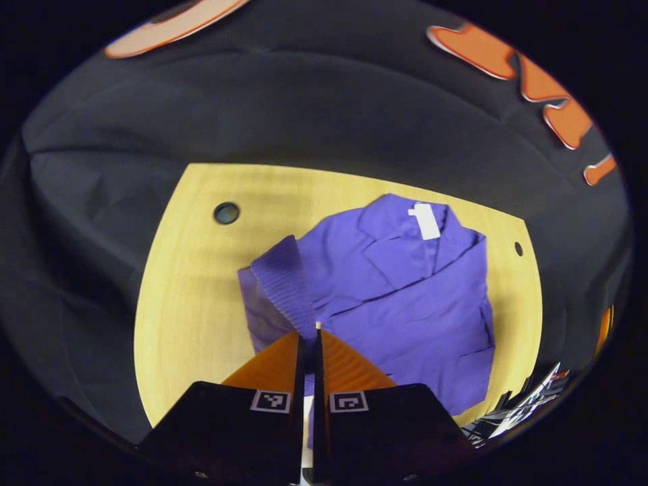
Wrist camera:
1. From this vantage point, how far off is the purple garment near (x=395, y=296)?
By my estimate, the purple garment near (x=395, y=296) is 15.1 inches from the camera.
2. The table near (x=186, y=304) and the white tag near (x=427, y=221): which one is nearer to the camera?
Of the table near (x=186, y=304) and the white tag near (x=427, y=221), the camera is closer to the table.
3. What is the Euclidean distance between the white tag near (x=427, y=221) and the table near (x=186, y=304)?
The real-world distance between the white tag near (x=427, y=221) and the table near (x=186, y=304) is approximately 21.9 inches.
4. Please tell me the depth of pixel (x=263, y=179) as seen from the camera.
Relative to the camera, pixel (x=263, y=179) sits at a depth of 18.6 inches.
5. Compute the norm of the vector from the purple garment near (x=395, y=296) to pixel (x=190, y=242).
Between the purple garment near (x=395, y=296) and pixel (x=190, y=242), the distance is 16.6 inches.
6. what depth is pixel (x=452, y=275) at
Along the camera's viewing axis, pixel (x=452, y=275) is 16.8 inches out.
7. Tell me: pixel (x=340, y=186) or pixel (x=329, y=282), which is nearer the camera?
Looking at pixel (x=340, y=186) and pixel (x=329, y=282), the camera sits closer to pixel (x=329, y=282).
8. does pixel (x=405, y=331) sit further than 11 inches away from the lens
Yes.
